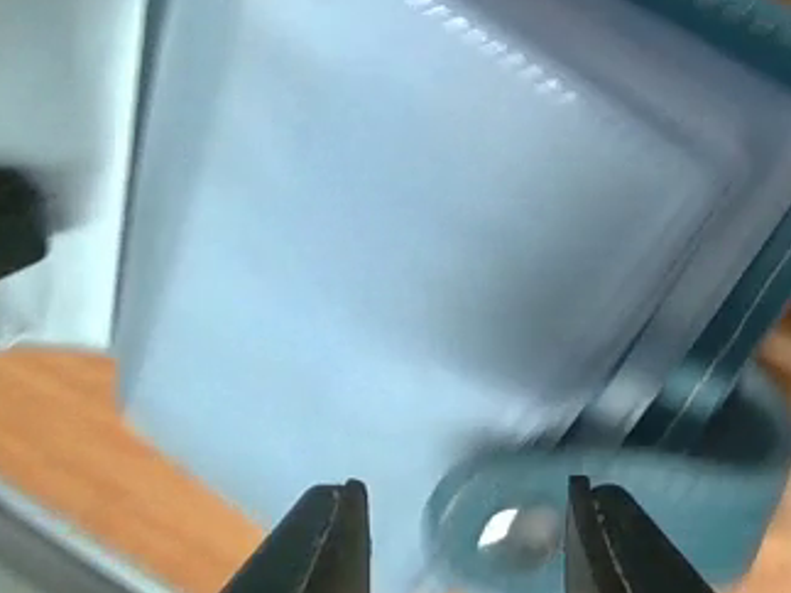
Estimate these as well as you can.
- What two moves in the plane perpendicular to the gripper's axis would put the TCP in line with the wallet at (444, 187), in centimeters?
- left 0.3 centimeters / up 2.8 centimeters
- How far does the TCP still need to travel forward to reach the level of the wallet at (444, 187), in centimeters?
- 2.0 centimeters
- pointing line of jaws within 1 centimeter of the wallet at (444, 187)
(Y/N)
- N
